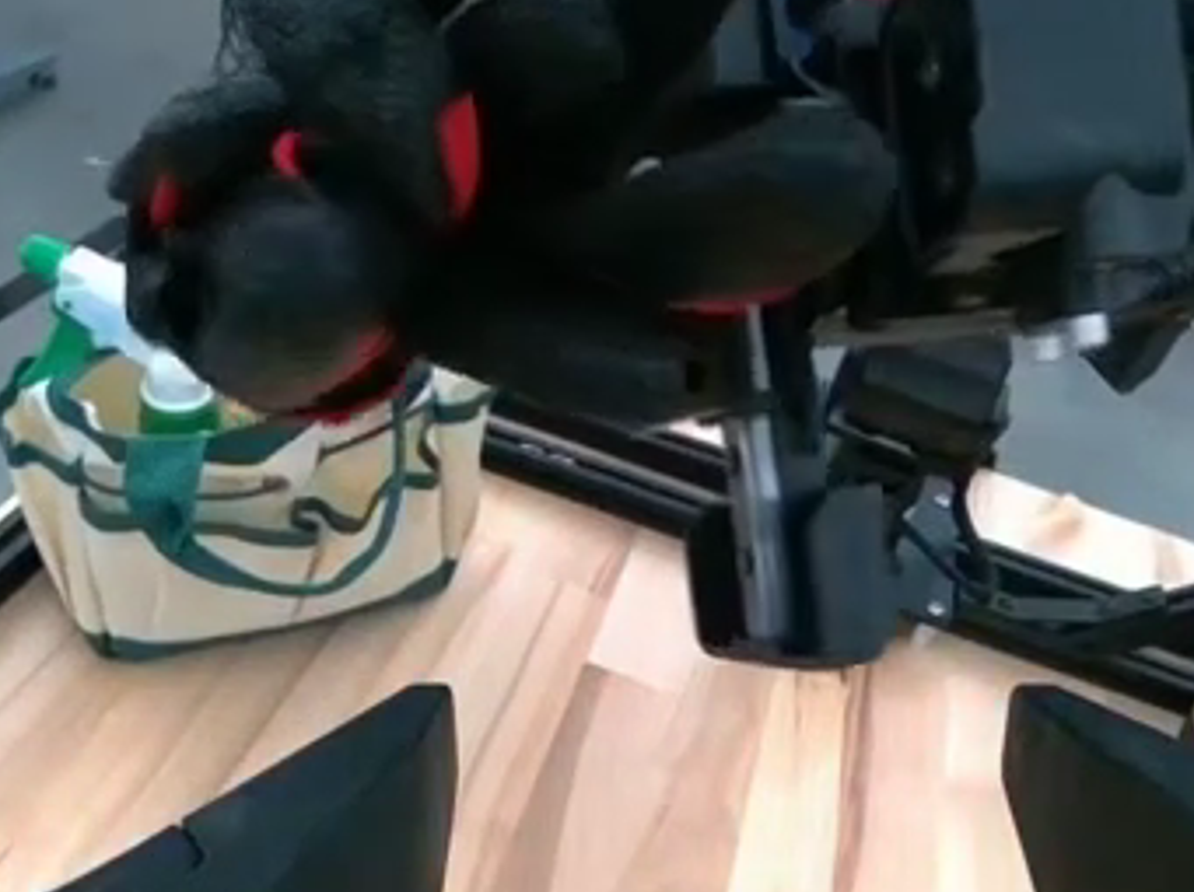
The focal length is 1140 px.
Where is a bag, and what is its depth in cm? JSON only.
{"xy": [260, 526], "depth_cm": 43.8}
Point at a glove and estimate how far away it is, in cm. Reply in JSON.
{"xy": [463, 187], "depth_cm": 15.9}
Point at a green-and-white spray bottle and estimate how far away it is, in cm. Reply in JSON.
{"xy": [82, 274], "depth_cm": 40.9}
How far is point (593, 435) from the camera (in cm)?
68.1
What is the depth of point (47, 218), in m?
2.331
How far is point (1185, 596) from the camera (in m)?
0.605
